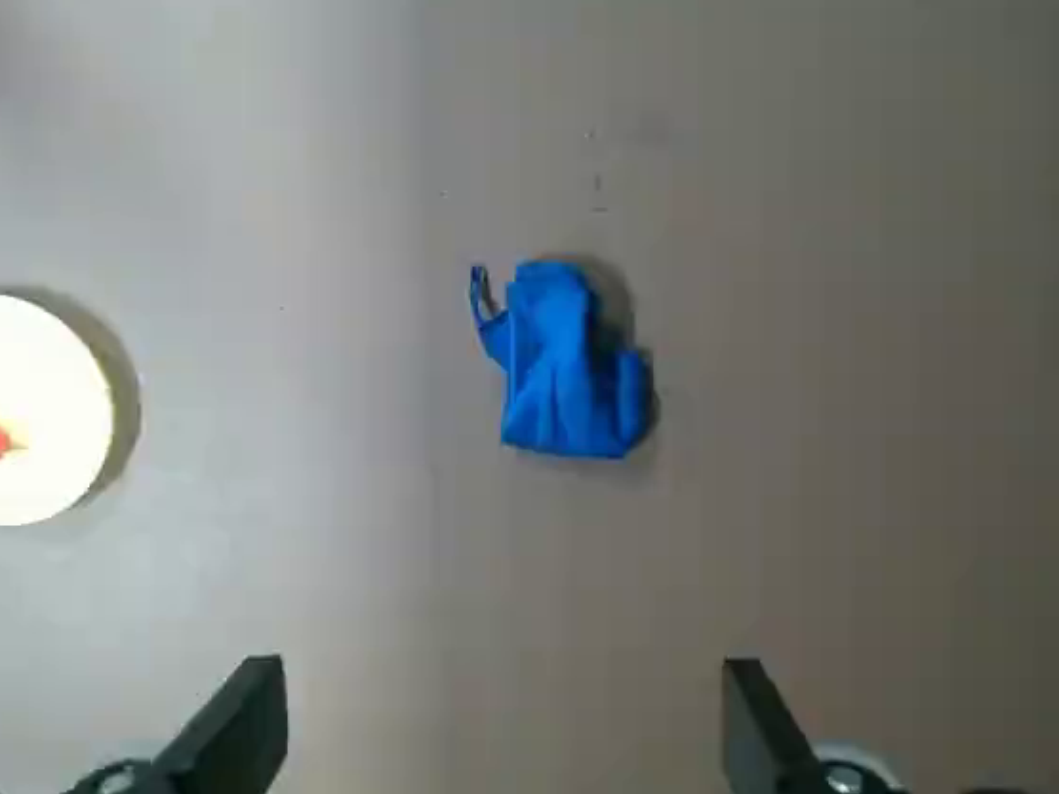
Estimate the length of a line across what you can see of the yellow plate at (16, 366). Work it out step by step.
Physical span ≈ 17.9 cm
Edges: (25, 301), (25, 522)
Span in the image = 522 − 301 = 221 px
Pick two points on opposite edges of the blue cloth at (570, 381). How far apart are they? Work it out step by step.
Physical span ≈ 15.0 cm
Edges: (543, 261), (587, 456)
Span in the image = √((587 − 543)² + (456 − 261)²) = 200 px
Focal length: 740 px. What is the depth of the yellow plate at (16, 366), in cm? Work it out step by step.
Depth = focal length × physical span ÷ span in the image = 740 × 17.9 ÷ 221 = 59.9 cm
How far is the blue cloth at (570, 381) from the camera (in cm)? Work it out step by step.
Depth = focal length × physical span ÷ span in the image = 740 × 15.0 ÷ 200 = 55.5 cm
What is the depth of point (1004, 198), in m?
0.550
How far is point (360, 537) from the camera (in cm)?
60.2
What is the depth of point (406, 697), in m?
0.618
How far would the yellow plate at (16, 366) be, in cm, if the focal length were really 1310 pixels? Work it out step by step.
Depth = focal length × physical span ÷ span in the image = 1310 × 17.9 ÷ 221 = 106.1 cm
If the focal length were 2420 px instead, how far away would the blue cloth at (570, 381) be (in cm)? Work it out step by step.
Depth = focal length × physical span ÷ span in the image = 2420 × 15.0 ÷ 200 = 181.5 cm
